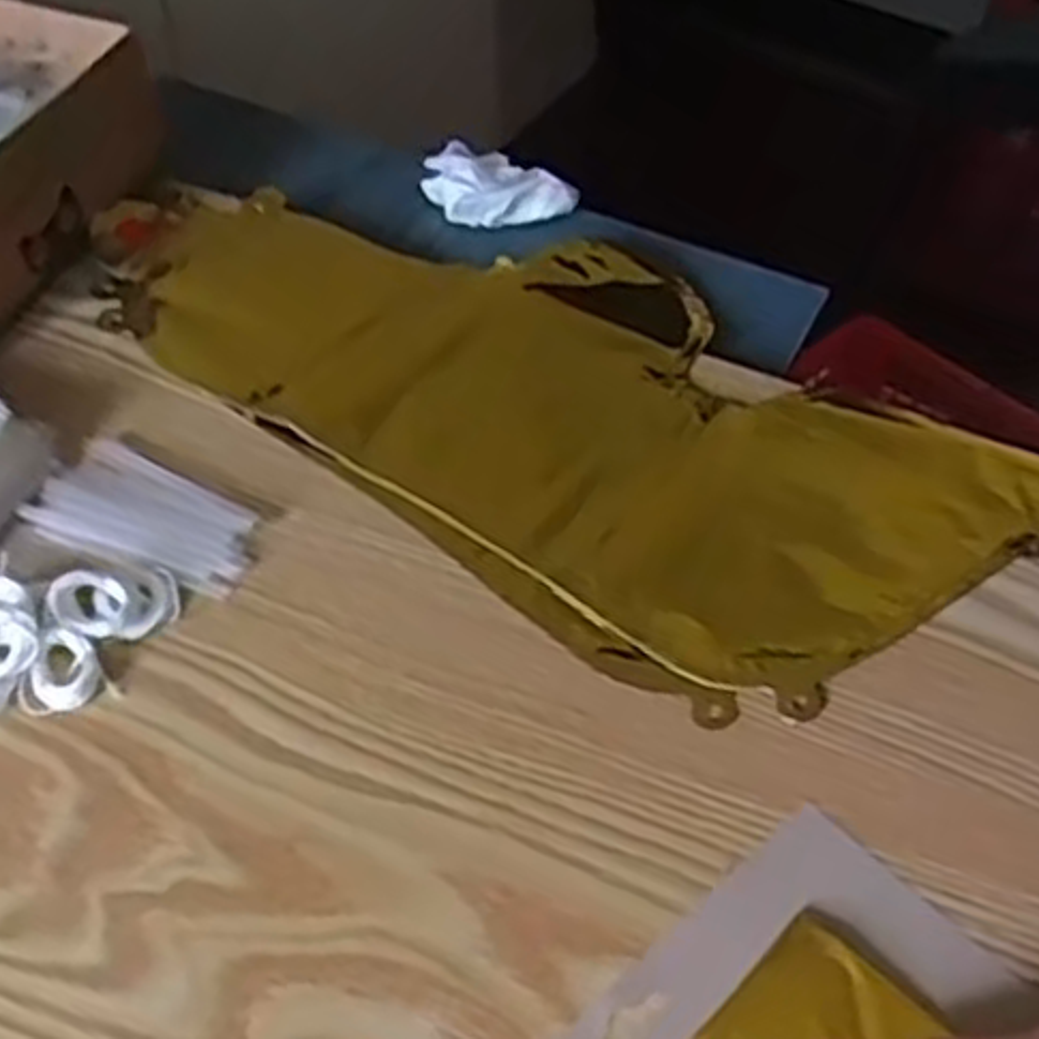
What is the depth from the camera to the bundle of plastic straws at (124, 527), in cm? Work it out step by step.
Opposite edges: (51, 476), (244, 573)
Real size across the line of sight ≈ 8.1 cm
Apparent size = √((244 - 51)² + (573 - 476)²) = 216 px
Focal length ≈ 1330 px
Distance from the camera = focal length × real size / apparent size = 1330 × 8.1 / 216 = 49.9 cm
